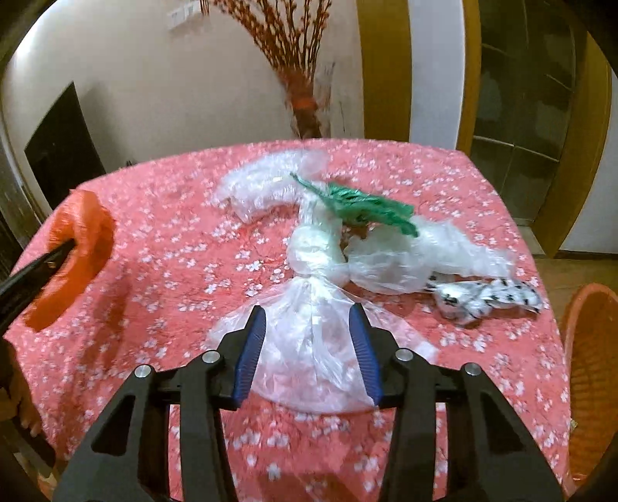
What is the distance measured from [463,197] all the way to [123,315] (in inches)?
15.23

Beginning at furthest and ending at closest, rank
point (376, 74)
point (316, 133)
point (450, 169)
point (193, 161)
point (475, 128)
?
point (475, 128) → point (376, 74) → point (316, 133) → point (193, 161) → point (450, 169)

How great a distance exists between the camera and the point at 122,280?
0.659 ft

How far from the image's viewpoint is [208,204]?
0.27 m

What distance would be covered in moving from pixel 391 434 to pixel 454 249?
12.9 cm

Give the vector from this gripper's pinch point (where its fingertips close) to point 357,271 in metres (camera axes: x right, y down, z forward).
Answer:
(0.030, -0.024, 0.017)

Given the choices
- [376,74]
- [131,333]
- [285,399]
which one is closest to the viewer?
[285,399]

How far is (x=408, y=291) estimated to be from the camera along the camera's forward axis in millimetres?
138

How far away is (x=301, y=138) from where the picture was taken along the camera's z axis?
47.9 cm

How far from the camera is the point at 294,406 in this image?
11.8cm

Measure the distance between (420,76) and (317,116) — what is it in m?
0.46

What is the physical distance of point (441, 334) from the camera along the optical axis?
136 millimetres

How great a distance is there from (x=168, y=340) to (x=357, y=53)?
0.84 meters

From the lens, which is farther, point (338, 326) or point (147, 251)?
point (147, 251)

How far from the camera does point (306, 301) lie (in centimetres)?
14.6

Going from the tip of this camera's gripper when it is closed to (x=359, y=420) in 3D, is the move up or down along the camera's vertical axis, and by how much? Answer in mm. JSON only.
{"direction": "down", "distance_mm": 59}

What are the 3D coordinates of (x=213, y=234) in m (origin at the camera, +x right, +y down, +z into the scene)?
(-0.098, -0.018, 0.232)

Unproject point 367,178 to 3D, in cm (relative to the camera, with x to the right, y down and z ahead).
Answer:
(7.2, -9.0, 27.6)

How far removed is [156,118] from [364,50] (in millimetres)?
884

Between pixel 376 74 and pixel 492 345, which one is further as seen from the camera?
pixel 376 74

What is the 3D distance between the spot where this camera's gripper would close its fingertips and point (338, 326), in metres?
0.02

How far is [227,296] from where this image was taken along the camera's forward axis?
177 millimetres

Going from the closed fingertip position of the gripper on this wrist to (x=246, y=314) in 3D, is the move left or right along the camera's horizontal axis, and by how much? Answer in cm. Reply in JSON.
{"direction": "left", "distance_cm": 4.4}

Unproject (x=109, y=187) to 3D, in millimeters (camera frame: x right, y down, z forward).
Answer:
(-487, -159, 418)

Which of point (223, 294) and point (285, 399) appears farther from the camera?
point (223, 294)

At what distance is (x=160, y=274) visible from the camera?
200 mm

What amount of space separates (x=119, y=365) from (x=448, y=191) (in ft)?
1.26
